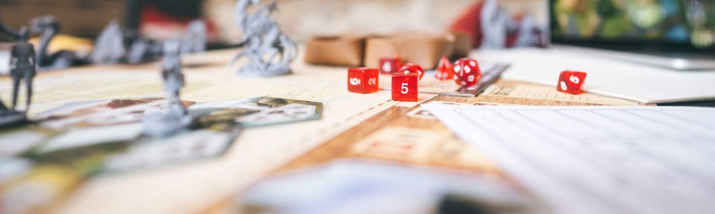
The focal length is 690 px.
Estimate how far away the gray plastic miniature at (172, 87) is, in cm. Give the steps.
Edges: (165, 41), (180, 131)
True span ≈ 4.7 cm
Span in the image = √((180 − 165)² + (131 − 41)²) = 91 px
Depth = focal length × true span ÷ span in the image = 690 × 4.7 ÷ 91 = 35.6 cm
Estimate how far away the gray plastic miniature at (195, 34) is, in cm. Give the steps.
Edges: (194, 20), (194, 53)
True span ≈ 5.1 cm
Span in the image = 53 − 20 = 33 px
Depth = focal length × true span ÷ span in the image = 690 × 5.1 ÷ 33 = 106.6 cm
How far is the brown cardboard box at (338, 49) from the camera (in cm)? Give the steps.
Edges: (304, 48), (365, 51)
True span ≈ 5.7 cm
Span in the image = √((365 − 304)² + (51 − 48)²) = 61 px
Depth = focal length × true span ÷ span in the image = 690 × 5.7 ÷ 61 = 64.5 cm
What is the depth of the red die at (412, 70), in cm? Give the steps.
Edges: (401, 66), (424, 74)
True span ≈ 1.8 cm
Span in the image = √((424 − 401)² + (74 − 66)²) = 24 px
Depth = focal length × true span ÷ span in the image = 690 × 1.8 ÷ 24 = 51.8 cm
